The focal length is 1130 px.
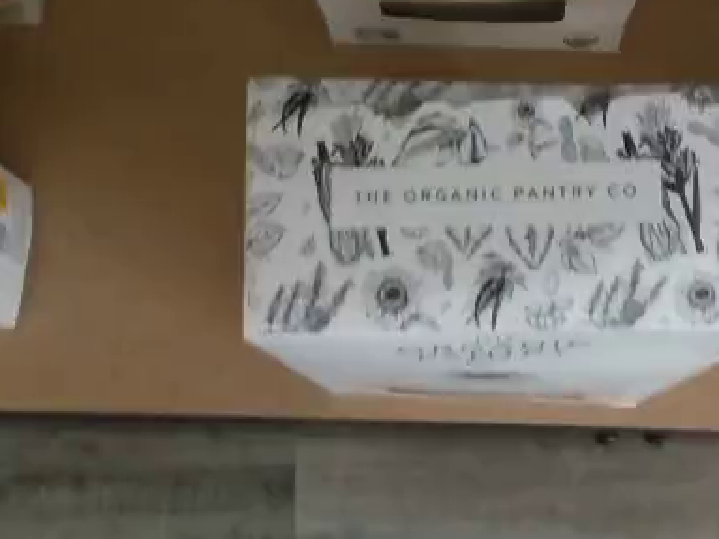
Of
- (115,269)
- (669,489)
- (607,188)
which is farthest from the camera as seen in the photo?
(669,489)

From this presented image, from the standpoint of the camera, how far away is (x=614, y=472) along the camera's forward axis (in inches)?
19.62

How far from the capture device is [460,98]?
26.6 centimetres

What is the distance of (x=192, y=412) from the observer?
0.448m

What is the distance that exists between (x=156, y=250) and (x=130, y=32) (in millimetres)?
95

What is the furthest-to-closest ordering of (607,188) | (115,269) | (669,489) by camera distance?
(669,489) → (115,269) → (607,188)

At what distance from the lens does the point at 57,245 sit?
1.516ft

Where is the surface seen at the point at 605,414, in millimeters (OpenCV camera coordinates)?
(95, 56, 433)

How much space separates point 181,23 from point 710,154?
0.283m

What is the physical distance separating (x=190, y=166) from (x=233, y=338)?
0.073m

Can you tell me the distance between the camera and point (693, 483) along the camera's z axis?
494 mm

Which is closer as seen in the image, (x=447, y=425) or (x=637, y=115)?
(x=637, y=115)

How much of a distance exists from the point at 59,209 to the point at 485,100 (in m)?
0.251

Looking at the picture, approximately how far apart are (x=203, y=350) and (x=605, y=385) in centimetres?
16.7

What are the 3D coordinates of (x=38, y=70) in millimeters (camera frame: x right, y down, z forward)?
(-133, -83, 478)

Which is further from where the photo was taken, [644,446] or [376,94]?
[644,446]

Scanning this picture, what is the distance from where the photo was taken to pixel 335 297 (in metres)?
0.264

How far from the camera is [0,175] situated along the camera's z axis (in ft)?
1.423

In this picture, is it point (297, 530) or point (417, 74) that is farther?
point (297, 530)

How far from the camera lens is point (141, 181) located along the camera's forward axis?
465 millimetres

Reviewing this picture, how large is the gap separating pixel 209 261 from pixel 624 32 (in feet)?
0.641

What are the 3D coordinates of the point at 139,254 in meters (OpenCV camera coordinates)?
(-0.088, -0.006, 0.459)

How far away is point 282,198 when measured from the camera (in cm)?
26.8
